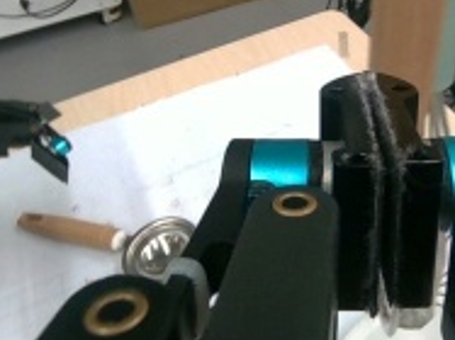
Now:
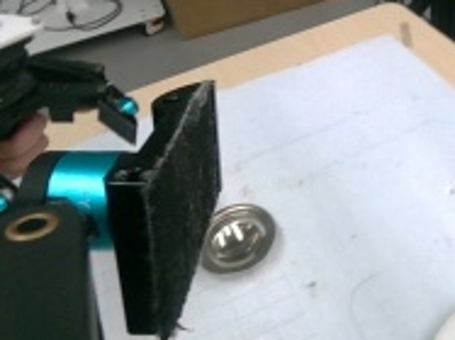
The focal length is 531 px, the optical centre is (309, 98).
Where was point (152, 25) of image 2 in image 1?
[109, 13]
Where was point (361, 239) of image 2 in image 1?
hidden
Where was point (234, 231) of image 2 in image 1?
[161, 244]
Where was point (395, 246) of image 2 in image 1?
hidden
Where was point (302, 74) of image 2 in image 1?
[240, 83]
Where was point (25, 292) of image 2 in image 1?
on the gripper
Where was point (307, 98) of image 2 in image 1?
[243, 109]
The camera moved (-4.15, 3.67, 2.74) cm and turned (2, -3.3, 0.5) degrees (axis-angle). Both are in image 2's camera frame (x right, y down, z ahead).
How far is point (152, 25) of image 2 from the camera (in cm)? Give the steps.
Same point in image 1: (109, 13)
Lens distortion: small
Without the rotation = (109, 13) rotated by (-2, 3.3, -0.5) degrees = (143, 35)
Shift in y = 35 − 25 = 10 px
Pixels from centre = 35 − 98 = -63 px
Depth = (focal length × move down − pixels from centre × move ahead) / shift = (531 × 3.67 − (-63) × 2.74) / 10 = (1948.77 − (-172.62)) / 10 = 2121.39 / 10 = 212.1 cm
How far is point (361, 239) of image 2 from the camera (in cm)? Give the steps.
Same point in image 1: hidden, so can't triangulate
Depth ≈ 45.9 cm
